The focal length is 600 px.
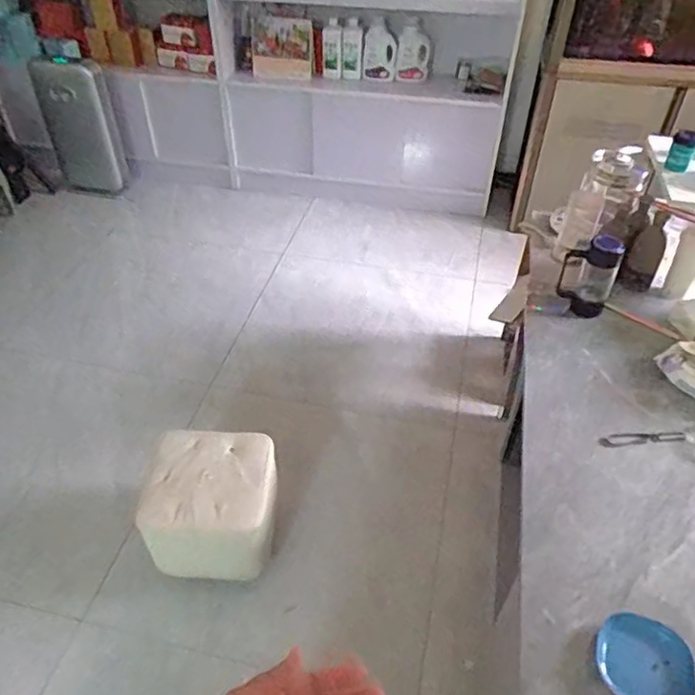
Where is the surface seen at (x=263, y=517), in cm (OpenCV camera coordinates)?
(-18.8, 38.0, 131.1)

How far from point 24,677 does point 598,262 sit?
1.53 m

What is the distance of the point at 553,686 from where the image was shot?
0.82 m

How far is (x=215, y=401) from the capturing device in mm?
1814

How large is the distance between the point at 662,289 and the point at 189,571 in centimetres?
132.9

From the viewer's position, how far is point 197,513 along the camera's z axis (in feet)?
4.23

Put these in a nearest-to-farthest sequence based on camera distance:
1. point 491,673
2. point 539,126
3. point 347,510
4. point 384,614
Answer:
point 491,673 → point 384,614 → point 347,510 → point 539,126

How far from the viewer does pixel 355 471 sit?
168.7 cm

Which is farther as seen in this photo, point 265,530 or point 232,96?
point 232,96

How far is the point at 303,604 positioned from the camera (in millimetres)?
1439

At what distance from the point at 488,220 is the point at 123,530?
1924 mm

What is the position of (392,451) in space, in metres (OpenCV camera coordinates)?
(0.133, 0.313, 1.771)

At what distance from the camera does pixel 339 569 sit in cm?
148.2

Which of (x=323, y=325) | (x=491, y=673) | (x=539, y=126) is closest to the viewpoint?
(x=491, y=673)

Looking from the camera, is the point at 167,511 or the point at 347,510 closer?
the point at 167,511

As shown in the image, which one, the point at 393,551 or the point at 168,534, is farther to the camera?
the point at 393,551

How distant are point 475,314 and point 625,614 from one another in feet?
4.94

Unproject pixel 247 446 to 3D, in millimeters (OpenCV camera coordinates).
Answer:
(-241, 241, 1422)

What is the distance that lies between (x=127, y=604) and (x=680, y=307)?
1461 mm

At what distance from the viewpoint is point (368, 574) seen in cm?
148.3

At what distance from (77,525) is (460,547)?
0.95 metres

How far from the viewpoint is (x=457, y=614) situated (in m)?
1.36

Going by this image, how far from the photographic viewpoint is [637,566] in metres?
0.95
